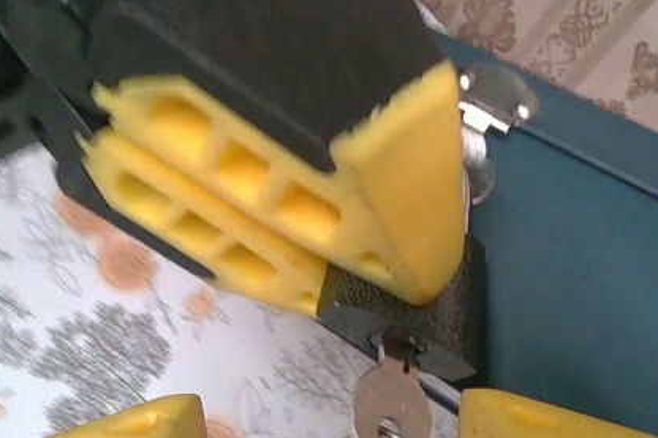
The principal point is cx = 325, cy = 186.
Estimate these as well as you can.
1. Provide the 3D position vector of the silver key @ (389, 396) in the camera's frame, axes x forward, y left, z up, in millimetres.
[105, -11, -36]
